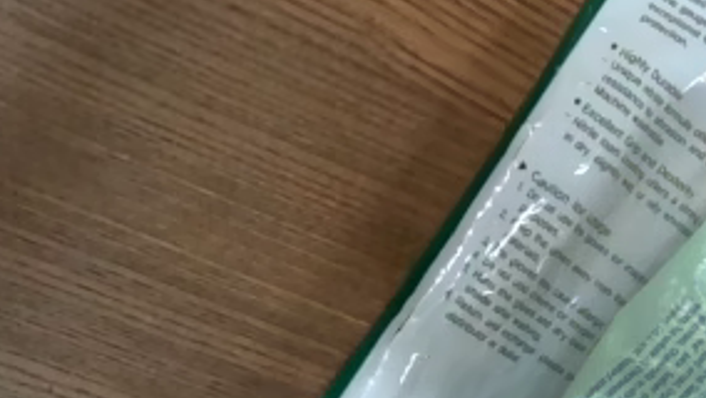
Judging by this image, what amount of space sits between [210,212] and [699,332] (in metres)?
0.110

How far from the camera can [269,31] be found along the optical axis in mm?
187

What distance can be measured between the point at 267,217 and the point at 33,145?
53 mm

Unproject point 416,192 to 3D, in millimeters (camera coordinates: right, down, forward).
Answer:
(15, -1, 190)

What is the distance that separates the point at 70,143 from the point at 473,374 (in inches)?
4.10

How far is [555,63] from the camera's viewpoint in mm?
183

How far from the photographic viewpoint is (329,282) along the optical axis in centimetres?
18.9

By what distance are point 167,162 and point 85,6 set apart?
0.125 feet

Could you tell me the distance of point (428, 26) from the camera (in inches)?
7.46

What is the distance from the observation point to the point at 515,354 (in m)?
0.183

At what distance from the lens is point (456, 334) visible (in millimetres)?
184

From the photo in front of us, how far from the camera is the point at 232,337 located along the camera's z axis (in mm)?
188

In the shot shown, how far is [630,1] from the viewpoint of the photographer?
0.182 m

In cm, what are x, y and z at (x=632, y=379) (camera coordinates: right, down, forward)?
(5.7, 3.7, 15.9)

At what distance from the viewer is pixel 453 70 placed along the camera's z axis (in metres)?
0.190

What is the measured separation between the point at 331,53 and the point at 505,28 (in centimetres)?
4.1

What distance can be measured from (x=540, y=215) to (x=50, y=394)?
0.118 meters

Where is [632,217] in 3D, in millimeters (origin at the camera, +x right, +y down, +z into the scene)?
(65, 4, 182)
